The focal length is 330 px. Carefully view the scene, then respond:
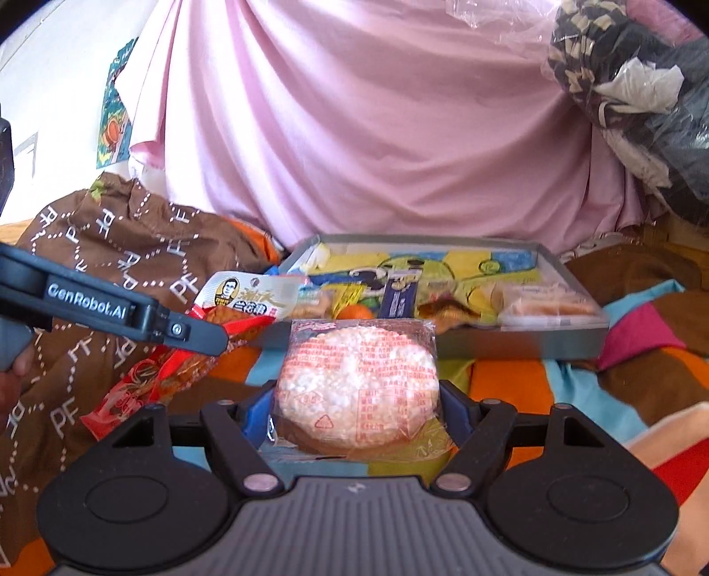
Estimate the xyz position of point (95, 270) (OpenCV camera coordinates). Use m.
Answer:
(-0.313, -0.042, 0.299)

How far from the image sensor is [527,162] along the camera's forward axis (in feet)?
1.425

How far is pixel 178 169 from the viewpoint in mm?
490

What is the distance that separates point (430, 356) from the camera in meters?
0.137

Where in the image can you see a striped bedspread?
[510, 386]

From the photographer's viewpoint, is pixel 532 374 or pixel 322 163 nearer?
pixel 532 374

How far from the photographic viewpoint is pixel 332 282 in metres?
0.421

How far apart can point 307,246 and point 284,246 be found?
0.155 ft

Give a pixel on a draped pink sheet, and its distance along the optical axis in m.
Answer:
[377, 133], 0.457 m

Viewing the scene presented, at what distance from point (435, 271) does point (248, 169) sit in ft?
1.077

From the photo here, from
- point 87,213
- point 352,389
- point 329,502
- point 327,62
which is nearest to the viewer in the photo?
point 329,502

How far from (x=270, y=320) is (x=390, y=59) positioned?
48.4 centimetres

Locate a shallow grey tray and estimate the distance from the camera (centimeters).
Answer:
(523, 346), 24.7 centimeters

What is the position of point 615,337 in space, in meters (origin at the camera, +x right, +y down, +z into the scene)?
(0.246, 0.029, 0.241)

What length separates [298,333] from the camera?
15.0 cm

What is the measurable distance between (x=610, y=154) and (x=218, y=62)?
0.717 metres

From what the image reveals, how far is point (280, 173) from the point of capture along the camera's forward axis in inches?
19.64

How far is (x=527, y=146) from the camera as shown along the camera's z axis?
0.421m

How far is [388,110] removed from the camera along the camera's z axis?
1.498 ft

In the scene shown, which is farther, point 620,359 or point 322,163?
point 322,163
